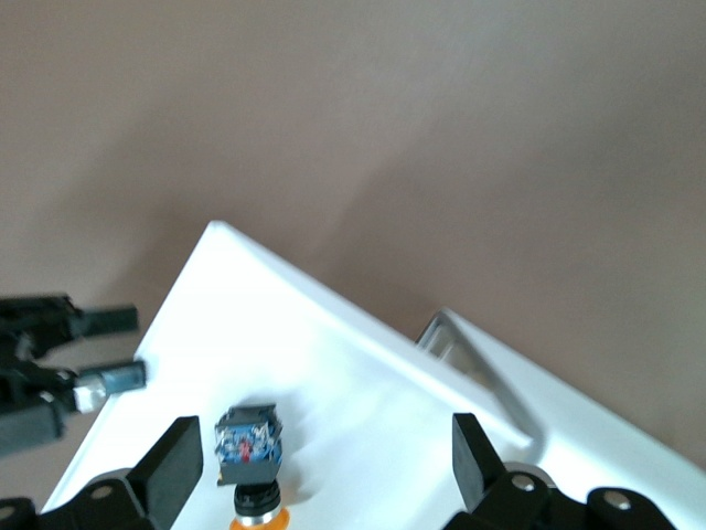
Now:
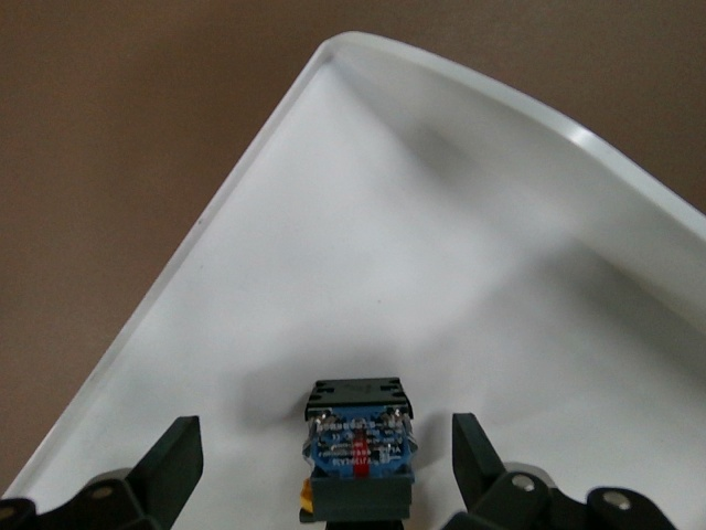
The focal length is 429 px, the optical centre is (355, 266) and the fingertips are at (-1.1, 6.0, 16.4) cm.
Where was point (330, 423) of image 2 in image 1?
[227, 434]
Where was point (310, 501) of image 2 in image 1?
[221, 475]
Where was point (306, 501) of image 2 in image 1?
[220, 475]
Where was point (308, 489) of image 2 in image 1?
[220, 469]
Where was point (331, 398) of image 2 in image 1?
[230, 420]
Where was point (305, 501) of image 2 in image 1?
[220, 475]
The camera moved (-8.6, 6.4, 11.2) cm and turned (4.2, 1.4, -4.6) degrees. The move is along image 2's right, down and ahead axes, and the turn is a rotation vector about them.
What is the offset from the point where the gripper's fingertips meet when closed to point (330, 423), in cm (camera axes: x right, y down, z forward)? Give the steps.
In image 1: (227, 434)
Lens distortion: small
Corrected for the turn = (227, 434) rotated by (-4.2, -1.4, 4.6) degrees = (196, 461)
Shift in x = 196 − 330 = -134 px
Pixels from centre = 196 − 355 = -159 px
Depth = (focal length × move right − pixels from centre × move ahead) ÷ shift = (429 × (-8.6) − (-159) × 11.2) ÷ (-134) = (-3689.4 − (-1780.8)) ÷ (-134) = -1908.6 ÷ (-134) = 14.2 cm
Right of the camera = (x − centre x) × depth ÷ focal length = (330 − 355) × 14.2 ÷ 429 = -0.8 cm
Down from the camera = (y − centre y) × depth ÷ focal length = (423 − 266) × 14.2 ÷ 429 = 5.2 cm
Offset = (right, down, depth) − fingertips = (-0.8, 5.2, 14.2) − (-1.1, 6.0, 16.4) = (0.3, -0.8, -2.2) cm
Between the fingers? yes
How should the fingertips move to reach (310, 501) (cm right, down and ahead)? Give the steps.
In image 1: (221, 475)
Lens distortion: small
Corrected for the turn = (221, 475) rotated by (-4.2, -1.4, 4.6) degrees = (185, 505)
Shift in x = 185 − 310 = -125 px
Pixels from centre = 185 − 355 = -170 px
Depth = (focal length × move right − pixels from centre × move ahead) ÷ shift = (429 × (-8.6) − (-170) × 11.2) ÷ (-125) = (-3689.4 − (-1904)) ÷ (-125) = -1785.4 ÷ (-125) = 14.3 cm
Right of the camera = (x − centre x) × depth ÷ focal length = (310 − 355) × 14.3 ÷ 429 = -1.5 cm
Down from the camera = (y − centre y) × depth ÷ focal length = (501 − 266) × 14.3 ÷ 429 = 7.8 cm
Offset = (right, down, depth) − fingertips = (-1.5, 7.8, 14.3) − (-1.1, 6.0, 16.4) = (-0.4, 1.8, -2.1) cm
Between the fingers? maybe
